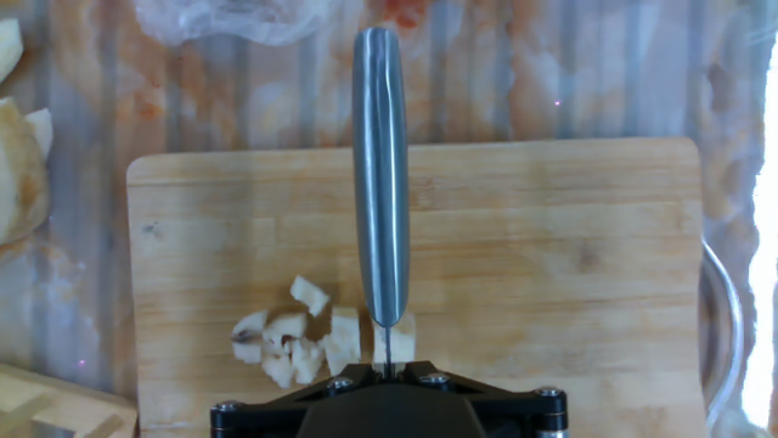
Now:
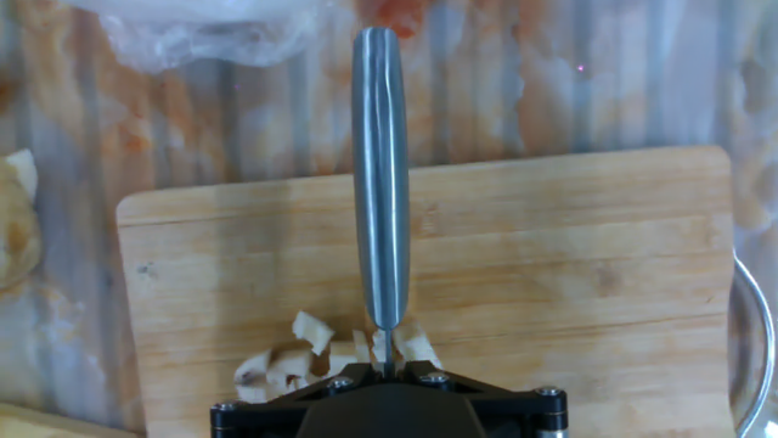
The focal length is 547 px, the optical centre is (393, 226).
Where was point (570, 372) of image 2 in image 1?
[551, 345]
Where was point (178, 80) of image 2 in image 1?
[195, 55]
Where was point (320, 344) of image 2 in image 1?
[316, 307]
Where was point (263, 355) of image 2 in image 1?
[260, 314]
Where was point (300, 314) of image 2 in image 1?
[298, 279]
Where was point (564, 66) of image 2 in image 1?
[551, 60]
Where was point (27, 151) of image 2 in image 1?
[46, 110]
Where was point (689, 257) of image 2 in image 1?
[663, 239]
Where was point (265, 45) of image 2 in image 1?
[279, 26]
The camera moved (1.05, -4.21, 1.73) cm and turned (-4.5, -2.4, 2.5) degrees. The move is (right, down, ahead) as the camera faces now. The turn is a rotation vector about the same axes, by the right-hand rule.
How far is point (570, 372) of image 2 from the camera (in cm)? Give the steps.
In image 1: (551, 345)
Lens distortion: small
With the camera's turn undone = (551, 345) rotated by (4.5, 2.4, -2.5) degrees = (578, 294)
Parallax in y = 294 - 372 = -78 px
Pixels from centre = 294 - 226 = 68 px
Depth = (focal length * move down - pixels from centre * move ahead) / parallax = (547 * (-4.21) - 68 * 1.73) / (-78) = (-2302.87 - 117.64) / (-78) = -2420.51 / (-78) = 31.0 cm
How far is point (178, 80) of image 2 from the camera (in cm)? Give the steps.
In image 1: (195, 55)
Lens distortion: small
With the camera's turn undone = (195, 55) rotated by (4.5, 2.4, -2.5) degrees = (207, 18)
Parallax in y = 18 - 80 = -62 px
Pixels from centre = 18 - 226 = -208 px
Depth = (focal length * move down - pixels from centre * move ahead) / parallax = (547 * (-4.21) - (-208) * 1.73) / (-62) = (-2302.87 - (-359.84)) / (-62) = -1943.03 / (-62) = 31.3 cm
